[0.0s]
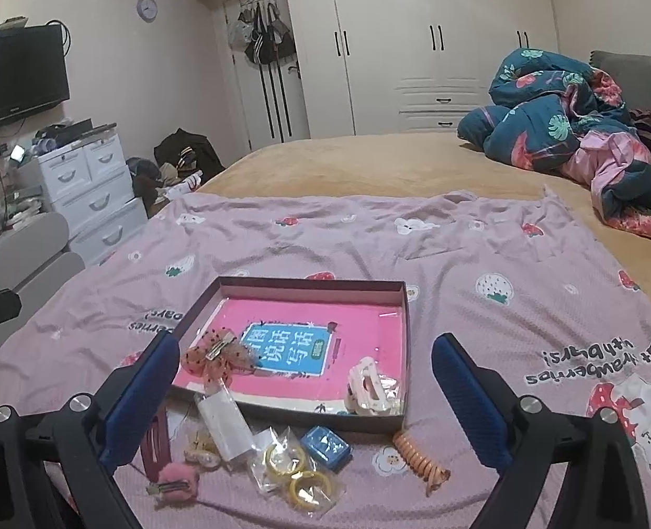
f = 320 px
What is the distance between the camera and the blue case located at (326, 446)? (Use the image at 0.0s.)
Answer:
~26.8 cm
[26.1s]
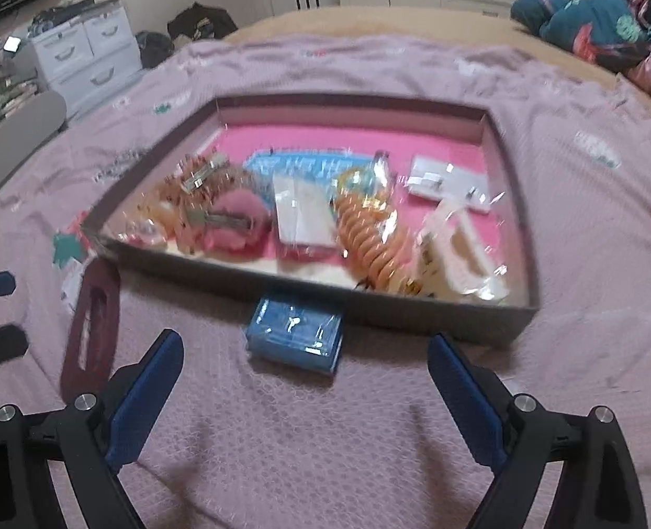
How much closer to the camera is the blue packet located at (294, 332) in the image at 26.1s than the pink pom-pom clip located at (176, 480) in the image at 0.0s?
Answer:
8.3 cm
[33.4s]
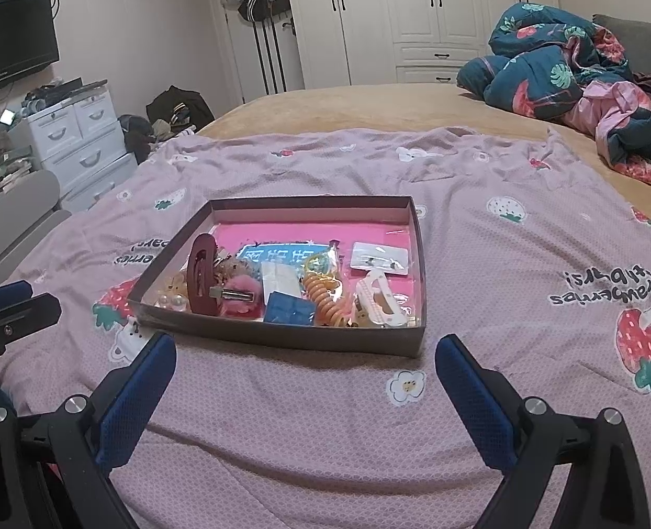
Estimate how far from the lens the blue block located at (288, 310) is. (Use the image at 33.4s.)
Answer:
~27.6 cm
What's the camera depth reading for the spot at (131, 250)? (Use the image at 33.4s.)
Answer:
~44.2 cm
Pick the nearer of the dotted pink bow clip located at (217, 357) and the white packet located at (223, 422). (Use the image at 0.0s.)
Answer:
the white packet
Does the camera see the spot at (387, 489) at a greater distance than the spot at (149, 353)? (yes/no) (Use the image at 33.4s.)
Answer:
yes
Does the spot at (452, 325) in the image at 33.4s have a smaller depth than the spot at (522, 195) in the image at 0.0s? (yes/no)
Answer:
yes
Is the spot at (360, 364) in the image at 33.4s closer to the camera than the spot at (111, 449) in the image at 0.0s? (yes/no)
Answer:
no
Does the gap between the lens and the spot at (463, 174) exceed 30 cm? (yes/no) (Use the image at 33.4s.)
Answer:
yes
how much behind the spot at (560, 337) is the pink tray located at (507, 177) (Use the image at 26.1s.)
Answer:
~5.8 cm
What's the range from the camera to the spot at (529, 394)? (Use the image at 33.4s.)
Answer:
~20.3 cm
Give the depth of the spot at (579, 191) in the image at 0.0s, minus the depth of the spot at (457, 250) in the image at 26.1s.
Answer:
60.4 cm
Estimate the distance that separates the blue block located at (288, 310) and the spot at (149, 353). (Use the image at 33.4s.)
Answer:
~18.7 cm
